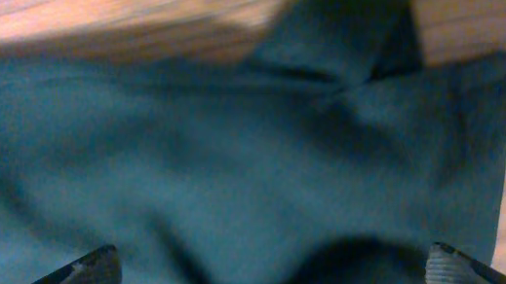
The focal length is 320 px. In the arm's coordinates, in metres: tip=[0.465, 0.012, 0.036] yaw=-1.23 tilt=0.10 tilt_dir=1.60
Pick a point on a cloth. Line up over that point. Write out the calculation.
Cloth: pixel (272, 174)
Where the gripper would land: (280, 203)
Error right in the picture ≈ -0.003 m
Error up in the picture ≈ 0.014 m
Picture right, in the arm's axes = (cos(yaw), sin(yaw)) = (cos(-1.23), sin(-1.23)) = (0.334, -0.942)
Picture up, in the arm's axes = (-sin(yaw), cos(yaw)) = (0.942, 0.334)
Move = error right * picture right + error up * picture up = -0.003 * (0.334, -0.942) + 0.014 * (0.942, 0.334) = (0.012, 0.008) m
Target = tip + move = (0.465, 0.012) + (0.012, 0.008) = (0.477, 0.020) m
Length of the move = sqrt(0.012^2 + 0.008^2) = 0.014 m
Lined up to begin with (within 0.02 m)? 0.014 < 0.02, so yes
